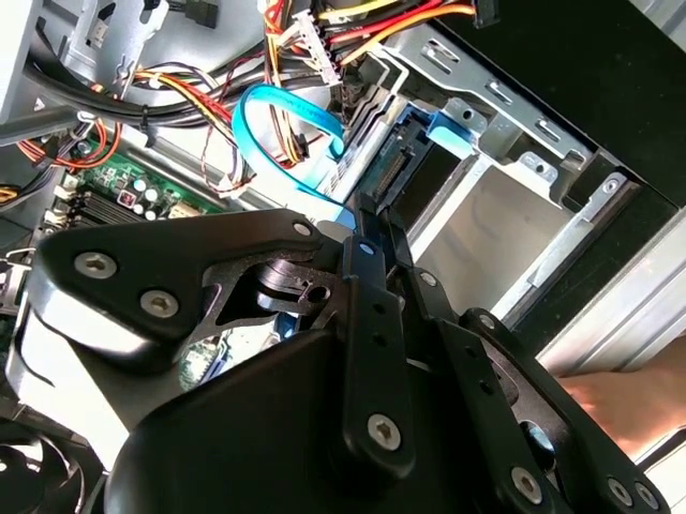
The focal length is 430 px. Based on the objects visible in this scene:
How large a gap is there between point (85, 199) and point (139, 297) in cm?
27.1

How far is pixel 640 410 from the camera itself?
1.232 ft

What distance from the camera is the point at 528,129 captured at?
0.468 feet

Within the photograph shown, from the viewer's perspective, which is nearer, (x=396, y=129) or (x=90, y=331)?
(x=90, y=331)

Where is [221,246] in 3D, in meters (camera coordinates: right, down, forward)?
(-0.026, -0.002, 0.091)

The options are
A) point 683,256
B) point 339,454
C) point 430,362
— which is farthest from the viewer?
point 683,256

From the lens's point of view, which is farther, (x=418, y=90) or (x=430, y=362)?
(x=418, y=90)

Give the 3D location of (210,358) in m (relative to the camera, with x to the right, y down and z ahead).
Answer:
(-0.111, 0.088, 0.359)

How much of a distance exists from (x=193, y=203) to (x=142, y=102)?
75 millimetres

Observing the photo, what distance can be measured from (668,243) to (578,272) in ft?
0.877

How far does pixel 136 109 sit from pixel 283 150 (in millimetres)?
86

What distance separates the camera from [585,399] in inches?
14.81

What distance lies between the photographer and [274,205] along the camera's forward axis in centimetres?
32.1

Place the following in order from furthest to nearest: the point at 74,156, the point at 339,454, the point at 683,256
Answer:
the point at 683,256
the point at 74,156
the point at 339,454

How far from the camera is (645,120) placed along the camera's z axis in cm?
13.7

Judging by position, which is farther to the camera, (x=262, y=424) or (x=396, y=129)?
(x=396, y=129)

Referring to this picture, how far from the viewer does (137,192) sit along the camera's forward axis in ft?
0.978

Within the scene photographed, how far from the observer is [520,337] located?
171mm

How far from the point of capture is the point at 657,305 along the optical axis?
0.378 meters

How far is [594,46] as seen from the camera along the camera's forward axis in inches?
5.01

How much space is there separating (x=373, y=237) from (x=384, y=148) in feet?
0.149

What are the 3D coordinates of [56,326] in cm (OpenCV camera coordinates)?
(-4.6, 1.2, 6.8)

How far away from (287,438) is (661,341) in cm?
45.6
